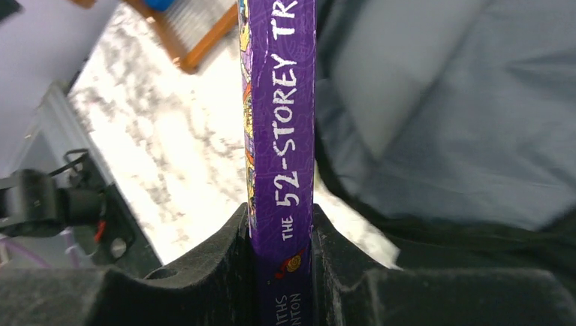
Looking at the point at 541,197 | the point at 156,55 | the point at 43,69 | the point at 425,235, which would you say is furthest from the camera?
the point at 43,69

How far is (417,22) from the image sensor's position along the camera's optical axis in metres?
0.32

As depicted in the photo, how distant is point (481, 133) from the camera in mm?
237

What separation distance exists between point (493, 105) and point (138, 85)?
19.75 inches

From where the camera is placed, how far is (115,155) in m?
0.55

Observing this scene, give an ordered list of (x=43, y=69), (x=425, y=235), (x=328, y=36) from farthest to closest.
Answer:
(x=43, y=69) > (x=328, y=36) > (x=425, y=235)

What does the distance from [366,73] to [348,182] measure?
113mm

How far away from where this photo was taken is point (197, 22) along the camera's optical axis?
0.48m

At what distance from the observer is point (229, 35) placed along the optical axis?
450mm

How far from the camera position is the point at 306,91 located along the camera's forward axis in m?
0.09

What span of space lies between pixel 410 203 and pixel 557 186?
0.10 metres

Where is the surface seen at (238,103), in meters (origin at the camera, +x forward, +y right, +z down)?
(0.435, -0.066, -0.079)

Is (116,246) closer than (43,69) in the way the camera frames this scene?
Yes

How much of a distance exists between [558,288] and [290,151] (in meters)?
0.07

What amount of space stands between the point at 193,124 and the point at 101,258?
287 millimetres

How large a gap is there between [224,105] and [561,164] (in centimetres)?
36.4

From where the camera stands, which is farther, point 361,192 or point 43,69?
point 43,69

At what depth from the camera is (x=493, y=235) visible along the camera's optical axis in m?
0.23

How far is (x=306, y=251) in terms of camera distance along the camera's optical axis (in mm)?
104

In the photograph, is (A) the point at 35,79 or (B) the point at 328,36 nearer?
(B) the point at 328,36

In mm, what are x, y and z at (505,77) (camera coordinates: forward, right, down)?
(232, 158, -62)

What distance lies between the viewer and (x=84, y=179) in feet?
1.88

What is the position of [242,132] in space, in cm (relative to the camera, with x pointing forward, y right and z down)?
(42.8, -5.9, -4.0)
